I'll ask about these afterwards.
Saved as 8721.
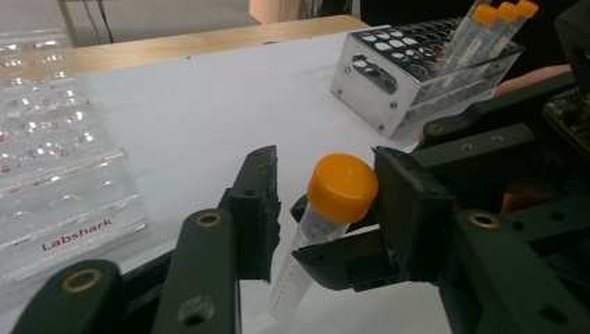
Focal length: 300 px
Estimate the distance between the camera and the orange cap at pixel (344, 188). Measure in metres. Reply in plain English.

The orange cap at pixel (344, 188) sits about 0.094 m away.

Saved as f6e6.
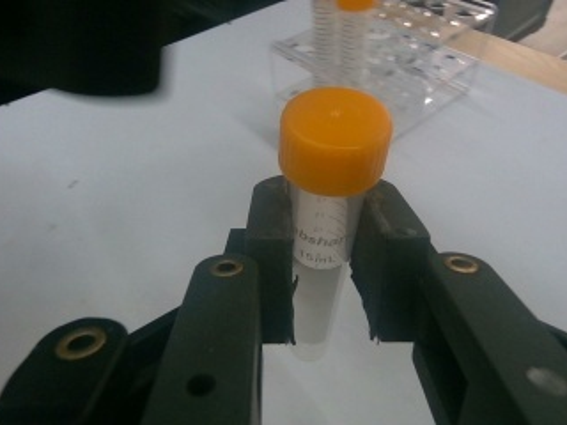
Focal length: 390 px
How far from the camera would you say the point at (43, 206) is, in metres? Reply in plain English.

It's roughly 0.276 m from the lens.

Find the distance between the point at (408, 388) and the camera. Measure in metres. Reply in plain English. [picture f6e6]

It's 0.181 m away.

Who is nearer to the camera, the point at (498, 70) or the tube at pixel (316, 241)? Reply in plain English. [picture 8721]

Going with the tube at pixel (316, 241).

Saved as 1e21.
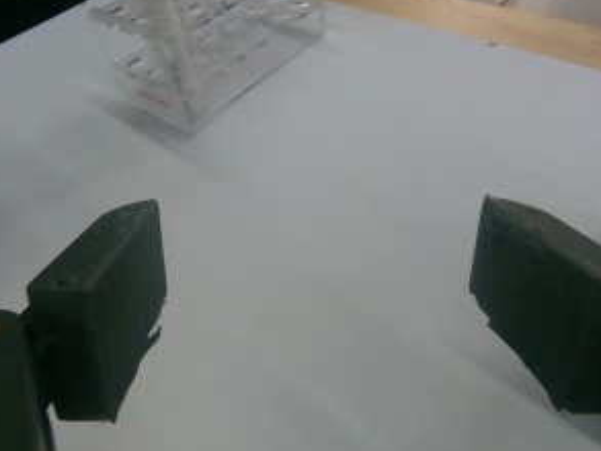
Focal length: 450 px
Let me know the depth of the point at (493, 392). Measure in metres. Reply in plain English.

I'd say 0.187 m.

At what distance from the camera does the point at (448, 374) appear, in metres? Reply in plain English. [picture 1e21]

About 0.193 m from the camera.

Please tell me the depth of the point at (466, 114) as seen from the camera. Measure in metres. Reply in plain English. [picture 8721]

The depth is 0.127 m.

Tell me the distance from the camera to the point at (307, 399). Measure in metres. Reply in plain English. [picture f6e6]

Somewhere near 0.181 m.

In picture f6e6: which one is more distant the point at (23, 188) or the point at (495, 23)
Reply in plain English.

The farther one is the point at (495, 23).

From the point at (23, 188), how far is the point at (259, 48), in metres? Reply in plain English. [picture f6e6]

About 0.259 m.

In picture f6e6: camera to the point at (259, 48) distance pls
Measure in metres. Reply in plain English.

About 0.409 m from the camera.

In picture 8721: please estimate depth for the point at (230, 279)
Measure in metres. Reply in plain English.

0.056 m or so.

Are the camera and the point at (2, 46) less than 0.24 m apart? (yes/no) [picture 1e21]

No.

